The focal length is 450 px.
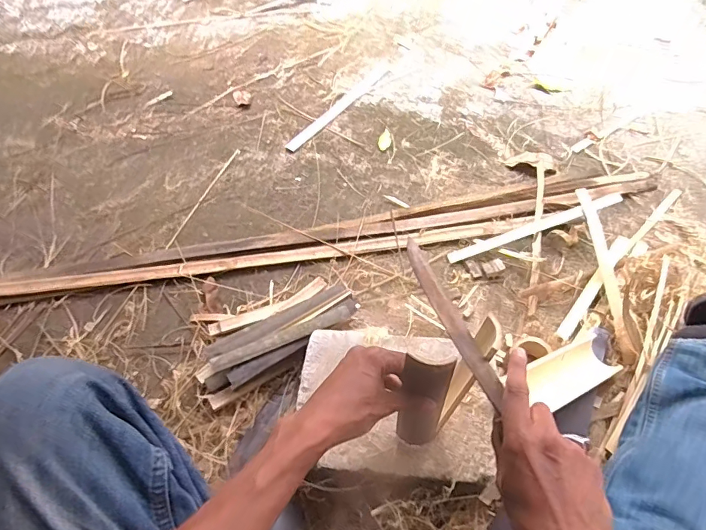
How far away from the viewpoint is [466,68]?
46.76 inches

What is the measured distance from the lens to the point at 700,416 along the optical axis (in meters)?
0.581

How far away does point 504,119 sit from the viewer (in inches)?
42.45

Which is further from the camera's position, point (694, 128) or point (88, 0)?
point (88, 0)

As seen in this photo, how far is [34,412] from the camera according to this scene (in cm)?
30.5

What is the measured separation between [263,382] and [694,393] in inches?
24.71

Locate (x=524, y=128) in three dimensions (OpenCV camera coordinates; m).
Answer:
(0.404, -0.321, 1.052)

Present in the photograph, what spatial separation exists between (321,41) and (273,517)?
126.8cm

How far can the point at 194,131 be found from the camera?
110.7 centimetres

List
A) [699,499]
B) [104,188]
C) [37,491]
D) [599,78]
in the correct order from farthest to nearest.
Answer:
[599,78] > [104,188] > [699,499] > [37,491]

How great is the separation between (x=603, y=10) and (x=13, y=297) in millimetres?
1600

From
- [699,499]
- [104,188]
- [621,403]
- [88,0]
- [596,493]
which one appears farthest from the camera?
[88,0]

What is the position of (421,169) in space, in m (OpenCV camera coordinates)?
(0.153, -0.212, 1.004)

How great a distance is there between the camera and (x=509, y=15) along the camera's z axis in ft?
4.255

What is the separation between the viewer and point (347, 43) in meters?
1.286

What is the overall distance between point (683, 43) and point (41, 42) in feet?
5.828

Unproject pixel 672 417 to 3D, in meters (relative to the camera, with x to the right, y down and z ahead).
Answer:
(0.433, 0.207, 0.599)

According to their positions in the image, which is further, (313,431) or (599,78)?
(599,78)

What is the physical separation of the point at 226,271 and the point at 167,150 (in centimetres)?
40.0

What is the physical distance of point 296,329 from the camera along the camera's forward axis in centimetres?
72.5

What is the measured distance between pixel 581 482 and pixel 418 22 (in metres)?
1.319

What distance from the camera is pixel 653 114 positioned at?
1.059 meters
